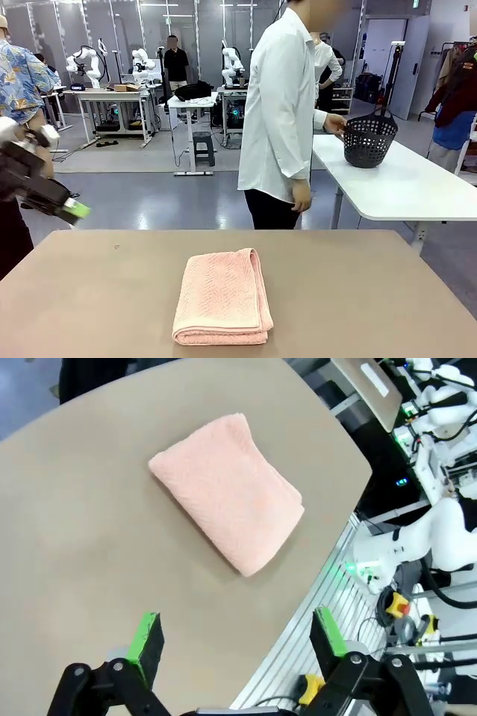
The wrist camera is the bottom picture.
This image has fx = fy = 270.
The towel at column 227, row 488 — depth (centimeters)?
44.7 cm
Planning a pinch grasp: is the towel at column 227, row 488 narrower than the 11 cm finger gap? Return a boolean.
false
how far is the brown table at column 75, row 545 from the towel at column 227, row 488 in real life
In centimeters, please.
25.9 cm
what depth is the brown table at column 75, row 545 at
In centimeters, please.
34.6 cm
